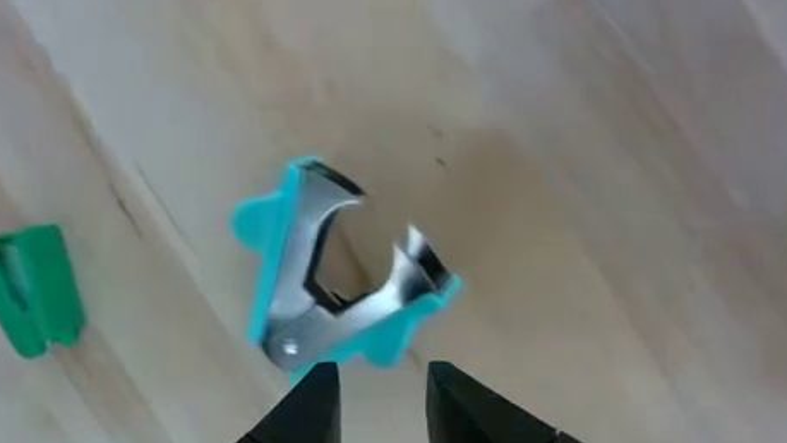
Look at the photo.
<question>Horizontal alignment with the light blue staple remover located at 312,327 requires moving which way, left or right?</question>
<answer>Left</answer>
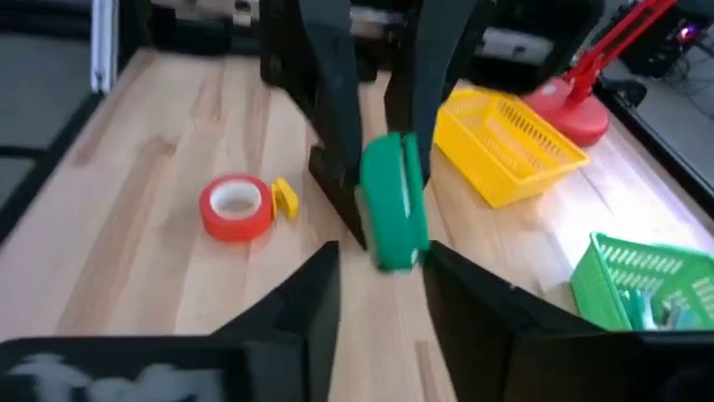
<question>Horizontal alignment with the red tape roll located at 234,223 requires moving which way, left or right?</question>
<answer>Left</answer>
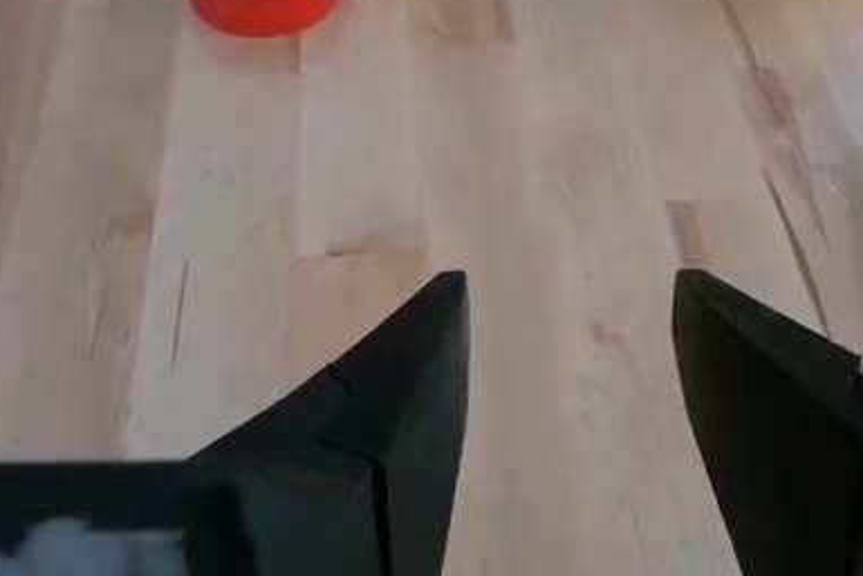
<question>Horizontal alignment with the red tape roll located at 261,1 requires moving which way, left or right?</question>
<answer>Left</answer>
